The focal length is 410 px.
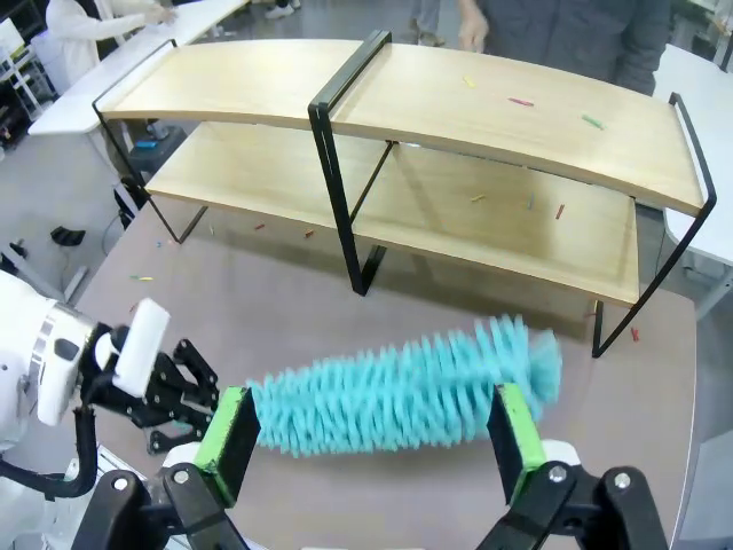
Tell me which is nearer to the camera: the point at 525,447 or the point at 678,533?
the point at 525,447

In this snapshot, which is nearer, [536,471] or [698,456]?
[536,471]

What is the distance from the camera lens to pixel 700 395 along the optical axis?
46.28 inches

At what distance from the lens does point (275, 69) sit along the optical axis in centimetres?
48.2

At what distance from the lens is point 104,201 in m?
2.181

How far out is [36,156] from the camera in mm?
2750

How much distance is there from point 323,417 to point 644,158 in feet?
1.294

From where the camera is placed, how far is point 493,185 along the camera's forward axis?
57.2 cm

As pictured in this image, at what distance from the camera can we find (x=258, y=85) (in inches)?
18.24

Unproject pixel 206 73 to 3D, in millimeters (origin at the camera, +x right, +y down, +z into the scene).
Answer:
(-229, -296, 507)

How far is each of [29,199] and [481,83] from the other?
3414 mm

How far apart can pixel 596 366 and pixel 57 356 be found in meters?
0.677

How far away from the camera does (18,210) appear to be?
235.2 cm

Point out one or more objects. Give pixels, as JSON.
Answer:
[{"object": "shelves", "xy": [391, 148]}]

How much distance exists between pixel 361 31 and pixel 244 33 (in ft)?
3.942

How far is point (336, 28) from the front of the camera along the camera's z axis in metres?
3.157

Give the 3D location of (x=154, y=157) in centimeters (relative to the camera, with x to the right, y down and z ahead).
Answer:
(-102.7, -59.7, 174.9)

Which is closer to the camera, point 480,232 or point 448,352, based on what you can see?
point 448,352
